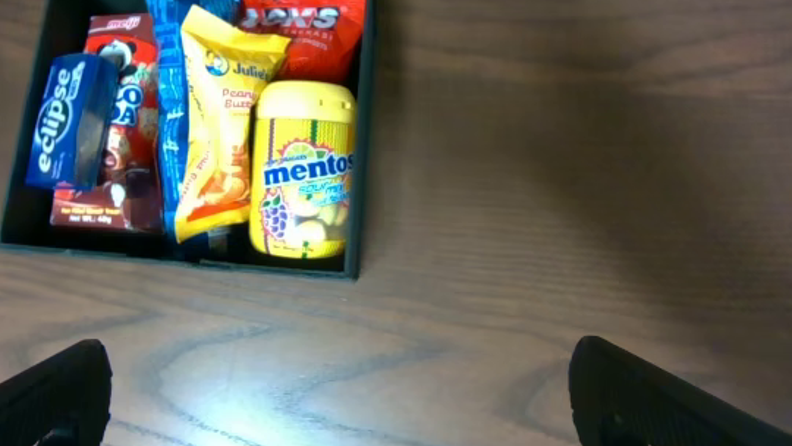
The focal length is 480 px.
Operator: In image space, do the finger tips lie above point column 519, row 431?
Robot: Yes.
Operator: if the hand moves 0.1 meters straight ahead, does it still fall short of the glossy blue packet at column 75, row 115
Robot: Yes.
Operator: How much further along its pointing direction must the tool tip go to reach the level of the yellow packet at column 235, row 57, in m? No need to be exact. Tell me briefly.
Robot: Around 0.19 meters to go.
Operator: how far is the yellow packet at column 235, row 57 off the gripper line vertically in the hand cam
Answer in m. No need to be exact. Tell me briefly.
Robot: Go 0.04 meters up.
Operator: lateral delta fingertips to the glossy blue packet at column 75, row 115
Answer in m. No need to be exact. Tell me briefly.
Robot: Estimate: 0.14 meters left.
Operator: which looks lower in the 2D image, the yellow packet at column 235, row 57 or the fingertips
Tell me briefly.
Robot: In the 2D image, the fingertips appear lower than the yellow packet at column 235, row 57.
